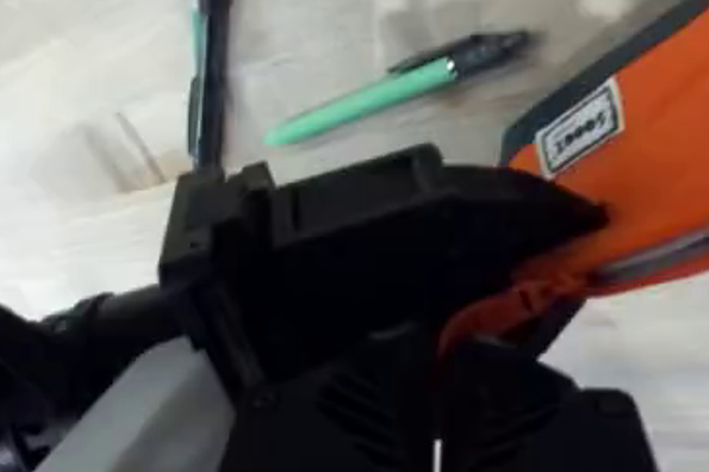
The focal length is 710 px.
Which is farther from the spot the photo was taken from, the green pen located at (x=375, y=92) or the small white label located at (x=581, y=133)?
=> The green pen
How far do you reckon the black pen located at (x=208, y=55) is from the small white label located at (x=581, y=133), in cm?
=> Approx. 19.3 centimeters
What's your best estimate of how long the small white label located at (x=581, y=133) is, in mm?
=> Approx. 36 millimeters
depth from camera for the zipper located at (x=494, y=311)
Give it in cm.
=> Approx. 20.6 centimeters
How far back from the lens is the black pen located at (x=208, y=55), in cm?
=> Approx. 33.7 centimeters
